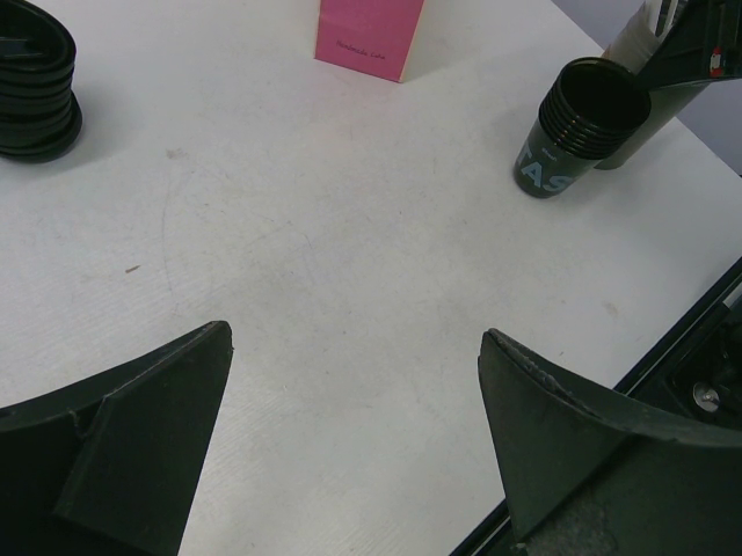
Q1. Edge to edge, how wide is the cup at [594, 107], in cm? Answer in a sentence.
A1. That'd be about 8.2 centimeters.

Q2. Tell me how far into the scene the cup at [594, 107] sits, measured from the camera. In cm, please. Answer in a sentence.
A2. That's 45.5 centimeters.

